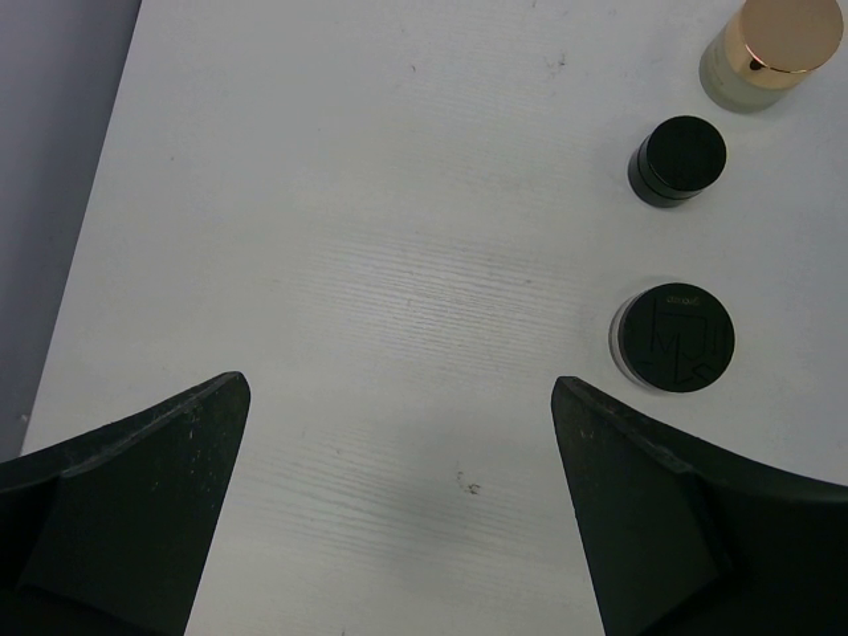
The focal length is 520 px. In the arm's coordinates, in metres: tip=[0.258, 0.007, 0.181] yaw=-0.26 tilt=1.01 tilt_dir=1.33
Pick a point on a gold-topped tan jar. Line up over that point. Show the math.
Gold-topped tan jar: at (770, 47)
Where the gripper would land: (418, 388)
Gap right in the picture ≈ 0.192 m
Gap up in the picture ≈ 0.184 m
Picture right, in the arm's axes = (cos(yaw), sin(yaw)) = (cos(-0.26), sin(-0.26)) = (0.966, -0.257)
Picture up, in the arm's axes = (-sin(yaw), cos(yaw)) = (0.257, 0.966)
Move = gap right × picture right + gap up × picture up = 0.192 × (0.966, -0.257) + 0.184 × (0.257, 0.966) = (0.233, 0.128) m
Goal = tip + move = (0.258, 0.007) + (0.233, 0.128) = (0.491, 0.135) m
Length of the move = √(0.233² + 0.128²) = 0.266 m
Already lined up (within 0.02 m)? 0.266 ≥ 0.02, so no
